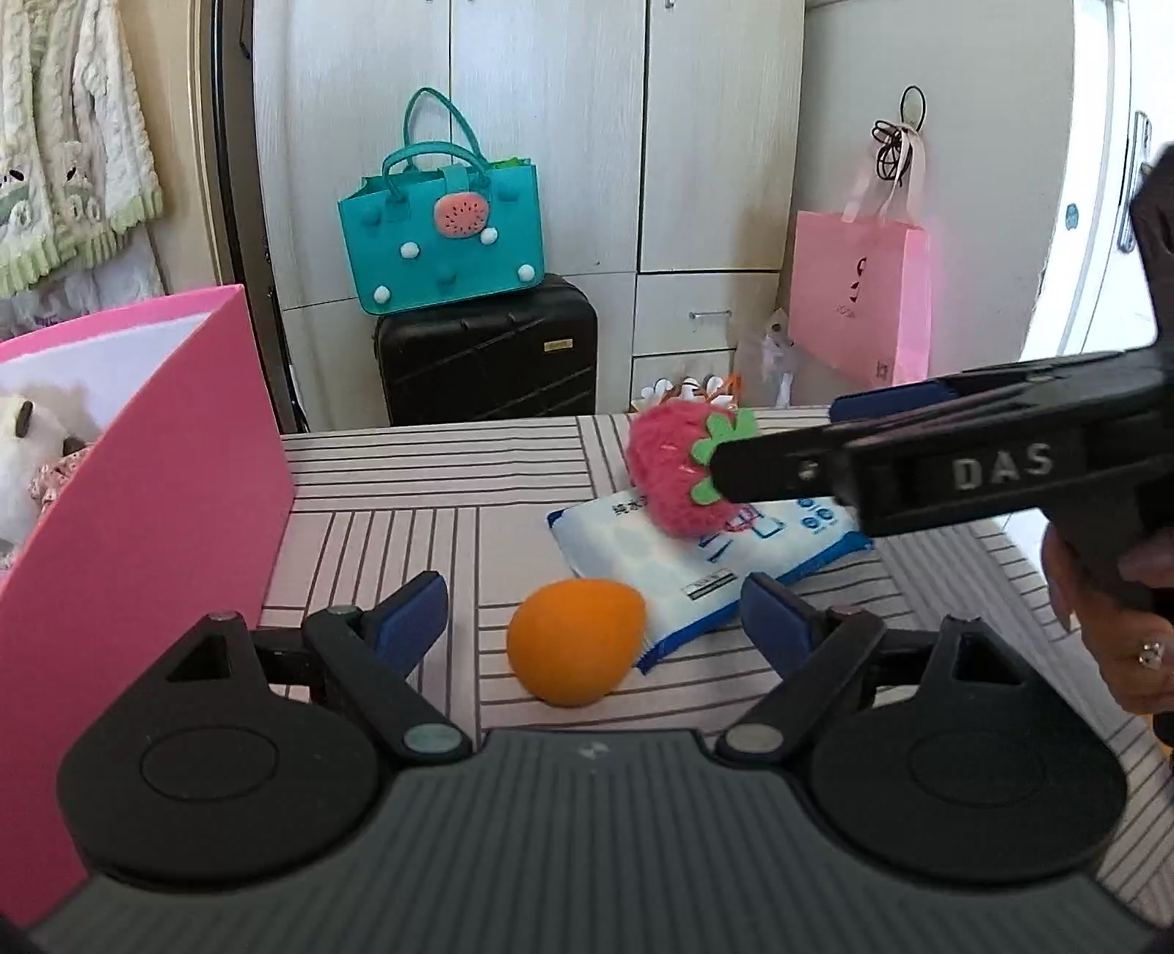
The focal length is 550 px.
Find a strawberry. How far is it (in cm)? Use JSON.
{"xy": [676, 470], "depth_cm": 21.4}
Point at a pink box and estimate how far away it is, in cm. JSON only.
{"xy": [162, 470], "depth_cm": 12.5}
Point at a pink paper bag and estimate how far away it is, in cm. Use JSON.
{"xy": [858, 308], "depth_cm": 78.0}
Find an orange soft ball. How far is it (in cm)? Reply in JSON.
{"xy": [575, 641], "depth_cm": 15.9}
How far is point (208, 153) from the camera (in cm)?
76.3
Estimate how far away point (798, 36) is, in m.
0.809
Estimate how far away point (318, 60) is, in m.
0.654
